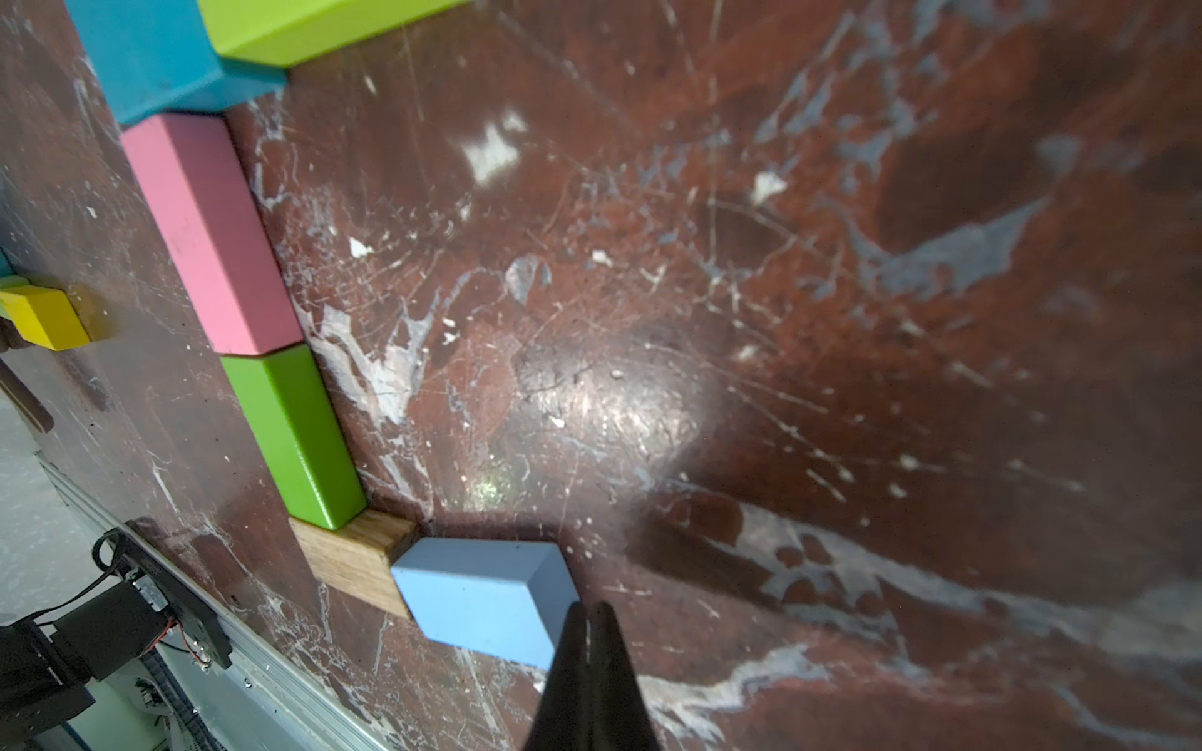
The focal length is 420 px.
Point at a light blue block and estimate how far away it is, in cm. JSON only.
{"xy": [490, 592], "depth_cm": 11.5}
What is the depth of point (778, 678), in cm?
9.8
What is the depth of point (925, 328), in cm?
6.1
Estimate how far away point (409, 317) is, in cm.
11.2
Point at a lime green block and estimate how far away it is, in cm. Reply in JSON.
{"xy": [277, 384], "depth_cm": 13.1}
